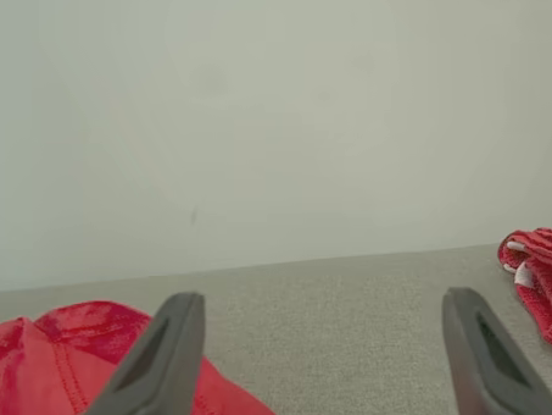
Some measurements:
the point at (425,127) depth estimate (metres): 0.60
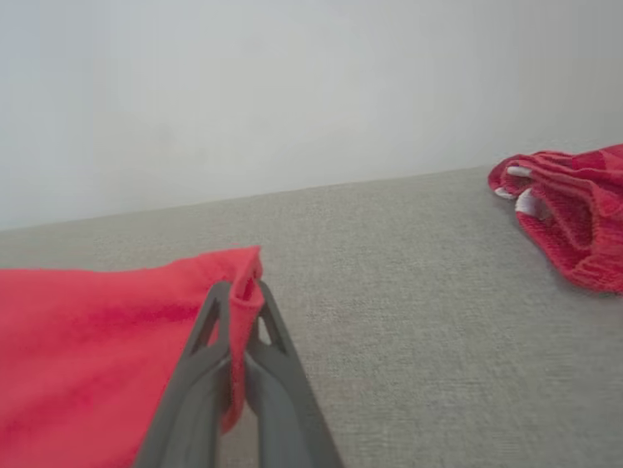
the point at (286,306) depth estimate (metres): 0.23
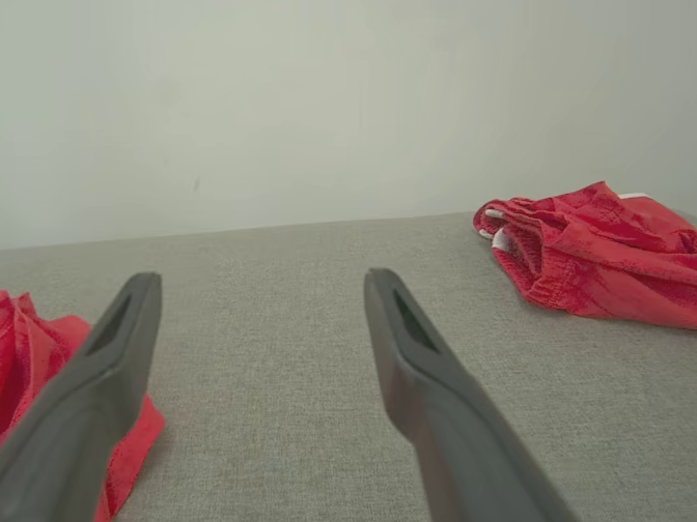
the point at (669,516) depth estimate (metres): 0.22
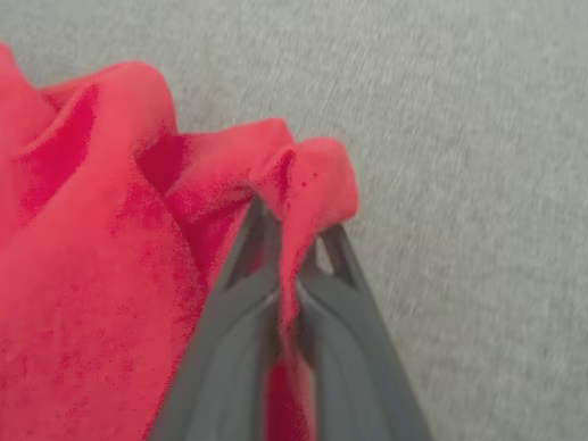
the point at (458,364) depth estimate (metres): 0.14
